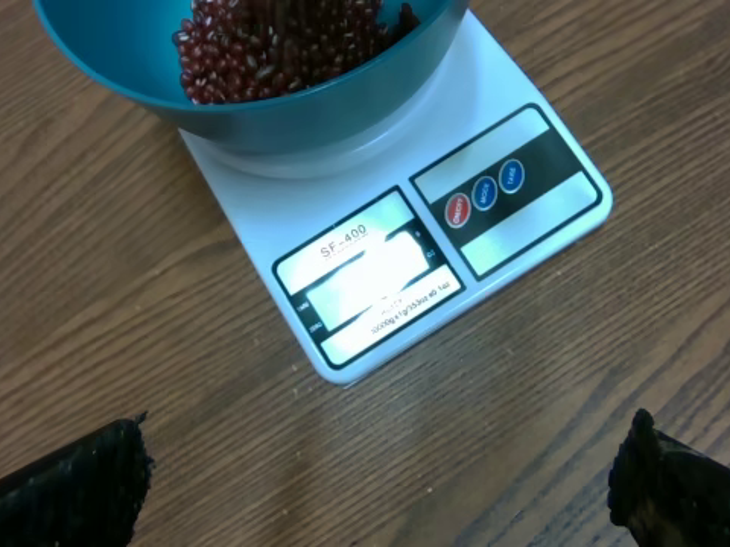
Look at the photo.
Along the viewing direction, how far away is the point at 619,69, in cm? Close to 24.0 cm.
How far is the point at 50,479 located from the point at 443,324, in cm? 16.0 cm or so.
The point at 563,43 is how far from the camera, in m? Maybe 0.249 m.
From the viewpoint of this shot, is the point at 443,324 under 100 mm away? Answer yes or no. no
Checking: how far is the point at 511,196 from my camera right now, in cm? It's roughly 21.5 cm from the lens.
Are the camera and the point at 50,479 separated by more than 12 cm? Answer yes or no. no
